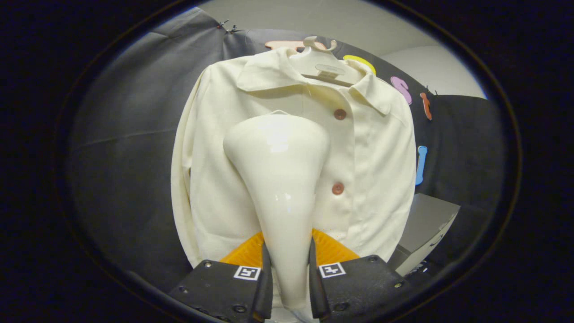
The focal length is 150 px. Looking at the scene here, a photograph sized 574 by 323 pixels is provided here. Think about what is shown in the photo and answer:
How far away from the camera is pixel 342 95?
5.75 inches

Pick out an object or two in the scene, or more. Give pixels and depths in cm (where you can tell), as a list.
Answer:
- cream shirt [372,179]: 17.7 cm
- garment steamer [280,179]
- pale hanger [320,58]
- grey box [428,229]

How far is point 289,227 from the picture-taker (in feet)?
0.322

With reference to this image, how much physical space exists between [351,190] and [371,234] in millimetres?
99

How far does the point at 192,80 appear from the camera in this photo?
284mm

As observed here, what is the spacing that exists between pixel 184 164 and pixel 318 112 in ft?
0.610

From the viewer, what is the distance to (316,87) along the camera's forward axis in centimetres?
14.4

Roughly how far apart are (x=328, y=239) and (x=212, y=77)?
0.266 m

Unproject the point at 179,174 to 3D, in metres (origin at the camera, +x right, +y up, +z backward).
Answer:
(-0.151, -0.011, -0.155)

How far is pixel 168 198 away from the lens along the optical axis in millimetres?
244

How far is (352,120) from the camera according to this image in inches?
6.45

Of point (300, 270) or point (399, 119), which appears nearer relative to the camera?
point (300, 270)

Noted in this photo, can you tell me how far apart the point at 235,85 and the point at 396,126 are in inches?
9.59

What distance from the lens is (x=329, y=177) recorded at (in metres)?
0.167

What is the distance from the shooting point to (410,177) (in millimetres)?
194

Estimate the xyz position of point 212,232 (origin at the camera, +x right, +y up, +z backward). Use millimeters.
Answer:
(-99, -94, -149)

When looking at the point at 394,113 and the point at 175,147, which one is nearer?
the point at 175,147

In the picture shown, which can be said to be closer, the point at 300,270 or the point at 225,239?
the point at 300,270
